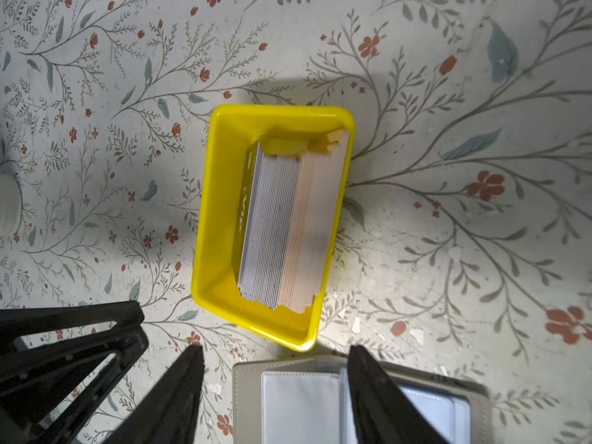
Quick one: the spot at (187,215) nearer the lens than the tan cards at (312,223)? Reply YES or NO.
NO
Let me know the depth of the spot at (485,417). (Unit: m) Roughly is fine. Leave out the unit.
0.15
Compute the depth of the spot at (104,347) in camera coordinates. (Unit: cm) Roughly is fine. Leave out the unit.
12
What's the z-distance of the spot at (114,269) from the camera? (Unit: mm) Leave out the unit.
268
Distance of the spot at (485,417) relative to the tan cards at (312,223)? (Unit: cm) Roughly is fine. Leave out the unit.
15
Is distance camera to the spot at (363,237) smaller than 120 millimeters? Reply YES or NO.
NO
